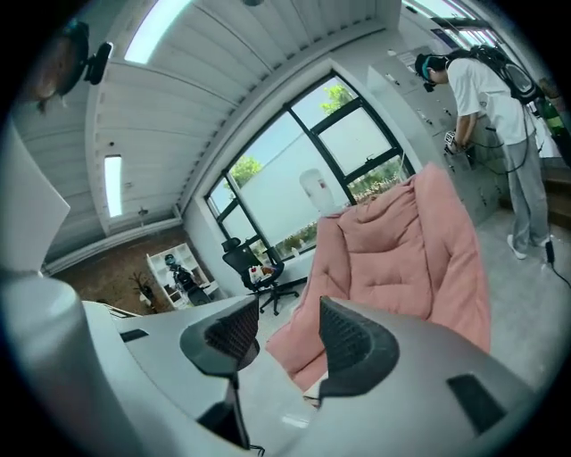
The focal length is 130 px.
For my depth test, please say which of pixel column 310, row 262 and the chair located at column 401, row 250 is the farther object.
pixel column 310, row 262
For my depth test, please say which of pixel column 229, row 279 and pixel column 396, row 192 is the farther object.
pixel column 229, row 279
For my depth test, please say which of pixel column 335, row 248 and pixel column 335, row 199 is the farther object.
pixel column 335, row 199
For my depth test, please say which of pixel column 245, row 227 and pixel column 182, row 142 is the farther object.
pixel column 245, row 227
